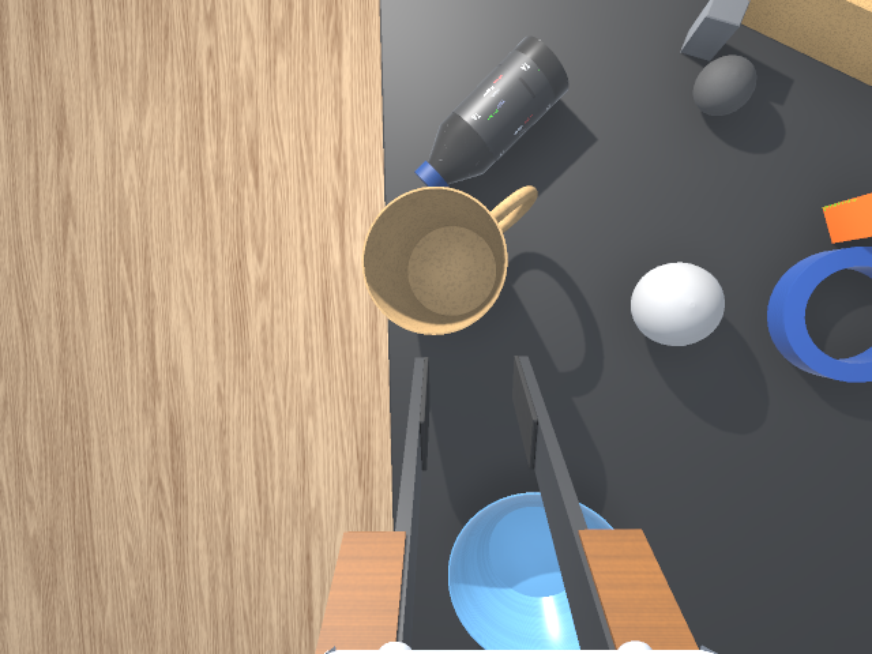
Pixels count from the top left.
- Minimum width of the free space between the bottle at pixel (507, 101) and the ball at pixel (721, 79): 4 in
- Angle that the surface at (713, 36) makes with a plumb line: 0°
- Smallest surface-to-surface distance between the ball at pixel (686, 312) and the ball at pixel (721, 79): 5 in
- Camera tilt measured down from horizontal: 81°
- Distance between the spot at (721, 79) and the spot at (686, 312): 7 in
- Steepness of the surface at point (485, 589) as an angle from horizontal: 52°
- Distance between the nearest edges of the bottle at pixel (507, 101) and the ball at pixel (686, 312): 6 in
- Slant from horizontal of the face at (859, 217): 90°
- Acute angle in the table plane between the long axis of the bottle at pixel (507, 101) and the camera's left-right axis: 43°
